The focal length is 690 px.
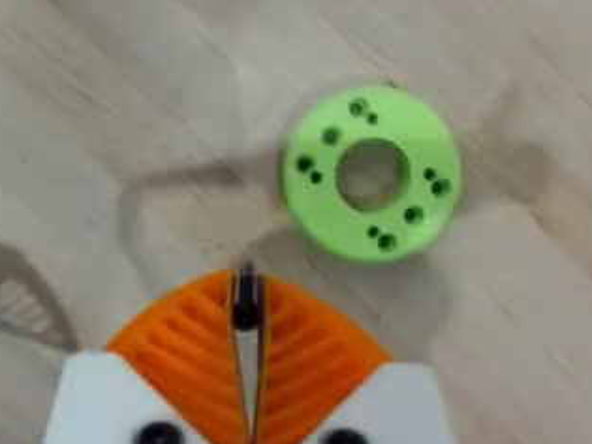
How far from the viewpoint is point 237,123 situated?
1.201ft

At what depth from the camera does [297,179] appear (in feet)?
1.151

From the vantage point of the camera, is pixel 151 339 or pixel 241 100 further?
pixel 241 100

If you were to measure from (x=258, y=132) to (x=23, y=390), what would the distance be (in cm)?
19.5

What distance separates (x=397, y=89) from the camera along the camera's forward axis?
369 millimetres

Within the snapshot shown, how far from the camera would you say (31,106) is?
359 mm

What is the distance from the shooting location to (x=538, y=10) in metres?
0.369

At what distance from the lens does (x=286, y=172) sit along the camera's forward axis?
35.1 cm

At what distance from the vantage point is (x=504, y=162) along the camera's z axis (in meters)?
0.376

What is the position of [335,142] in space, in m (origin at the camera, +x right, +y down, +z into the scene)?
(0.020, -0.041, 0.357)

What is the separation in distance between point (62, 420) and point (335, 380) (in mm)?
63

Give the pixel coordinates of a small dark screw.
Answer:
(245,296)

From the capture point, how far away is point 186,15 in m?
0.359

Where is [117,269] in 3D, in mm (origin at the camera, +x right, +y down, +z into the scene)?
(-98, 26, 370)

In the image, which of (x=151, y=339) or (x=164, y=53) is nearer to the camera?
(x=151, y=339)

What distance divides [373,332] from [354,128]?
113 millimetres

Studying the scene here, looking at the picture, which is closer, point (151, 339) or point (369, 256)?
point (151, 339)

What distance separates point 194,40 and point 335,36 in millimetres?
73
